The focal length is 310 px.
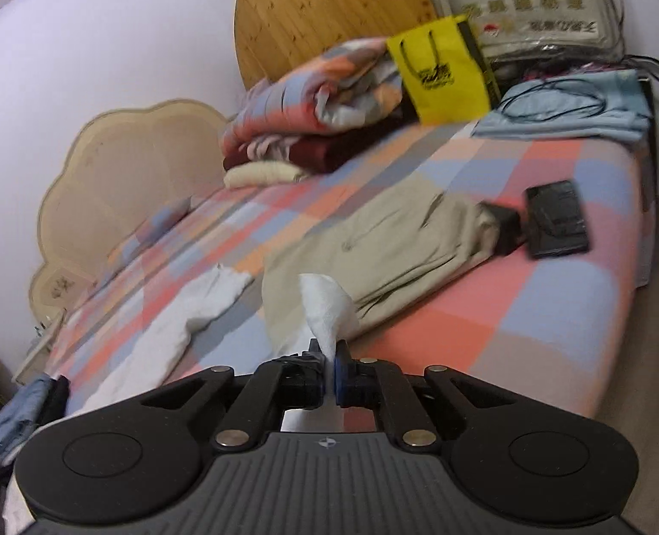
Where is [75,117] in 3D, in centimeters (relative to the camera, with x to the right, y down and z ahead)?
(-139.8, -82.4, 118.1)

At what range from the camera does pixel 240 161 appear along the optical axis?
1142 mm

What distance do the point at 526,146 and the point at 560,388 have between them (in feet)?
1.378

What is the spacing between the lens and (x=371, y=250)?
34.6 cm

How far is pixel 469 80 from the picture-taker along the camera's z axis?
58.5cm

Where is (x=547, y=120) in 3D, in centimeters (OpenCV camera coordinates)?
(39.8, -26.9, 43.5)

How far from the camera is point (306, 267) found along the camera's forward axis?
37.9 centimetres

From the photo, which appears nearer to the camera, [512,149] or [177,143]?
[512,149]

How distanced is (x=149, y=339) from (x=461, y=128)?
751mm

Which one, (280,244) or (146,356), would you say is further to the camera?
(280,244)

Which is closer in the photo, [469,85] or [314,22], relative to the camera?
[469,85]

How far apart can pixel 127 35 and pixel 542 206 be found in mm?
2085

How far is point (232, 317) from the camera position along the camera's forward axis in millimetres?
439

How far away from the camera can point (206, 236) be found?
0.869m

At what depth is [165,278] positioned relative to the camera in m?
0.762

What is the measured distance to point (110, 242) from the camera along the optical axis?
4.904ft

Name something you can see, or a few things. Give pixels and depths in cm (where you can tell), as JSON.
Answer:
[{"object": "bedspread", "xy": [540, 297], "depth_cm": 22.2}, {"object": "white pants", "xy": [326, 309]}, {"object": "yellow bag", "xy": [444, 69], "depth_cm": 60.5}]

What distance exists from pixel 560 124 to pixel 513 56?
352 mm
